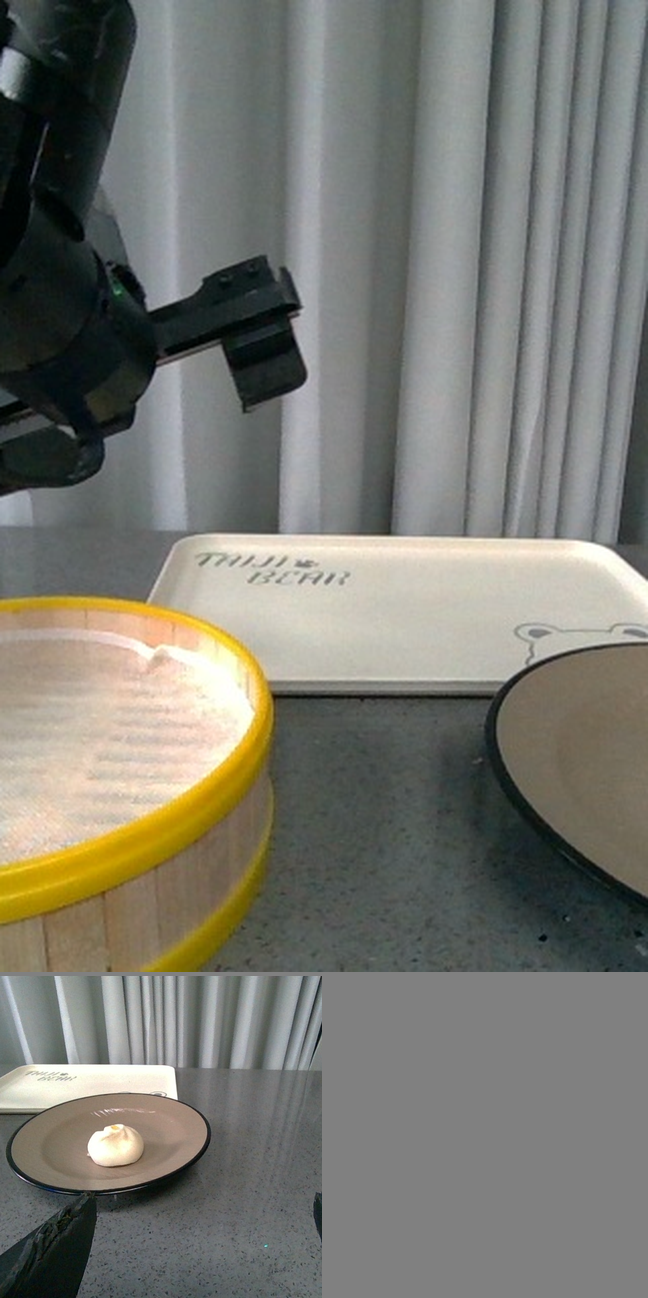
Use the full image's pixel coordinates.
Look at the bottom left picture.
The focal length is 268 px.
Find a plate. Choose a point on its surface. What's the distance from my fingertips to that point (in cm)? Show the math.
Where the fingertips would meet: at (199, 1200), depth ~ 10.0 cm
Plate: at (51, 1158), depth ~ 28.7 cm
Ahead = object depth - fingertip depth = 28.7 - 10.0 = 18.7 cm
Right of the fingertips ~ -14.5 cm
Down from the fingertips ~ -0.3 cm
Total distance = sqrt(ahead**2 + right**2 + down**2) = sqrt(18.7**2 + (-14.5)**2 + (-0.3)**2) = 23.7 cm
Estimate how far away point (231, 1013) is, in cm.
68.3
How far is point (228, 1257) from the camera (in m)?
0.220
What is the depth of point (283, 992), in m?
0.648
